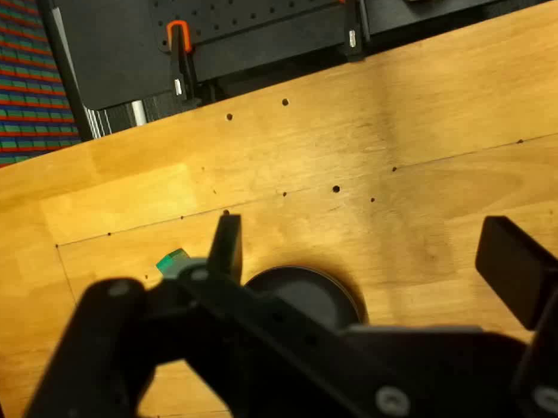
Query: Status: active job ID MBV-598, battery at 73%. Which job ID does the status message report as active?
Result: The active job ID is MBV-598.
Query: Of the surface at column 134, row 97 and the surface at column 426, row 126, which is a longer way from the camera?
Result: The surface at column 134, row 97.
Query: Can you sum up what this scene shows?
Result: The view looks down on a light wooden surface dotted with small dark holes and crossed by thin seams. Black gripper parts fill much of the lower area, partly covering a round dark object and a small green item. Dark equipment with clamps lines the top, and a multicoloured patterned surface shows in the upper left corner.
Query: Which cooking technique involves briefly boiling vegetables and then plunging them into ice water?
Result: Blanching
Query: Can you see whether the surface at column 194, row 303 or the surface at column 301, row 52 is farther from the camera?
Result: The surface at column 301, row 52.
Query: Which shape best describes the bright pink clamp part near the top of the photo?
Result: The bright part of the clamp near the top is orange, not pink, and it is shaped like a small loop.
Query: Under 24 cm from the camera, the bowl at column 344, row 295?
Result: No.
Query: What is the true 3D distance from the point at column 258, row 54 to the bowl at column 344, row 295?
Result: About 34.3 cm.
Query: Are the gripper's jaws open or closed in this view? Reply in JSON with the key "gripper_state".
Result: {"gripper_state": "open"}
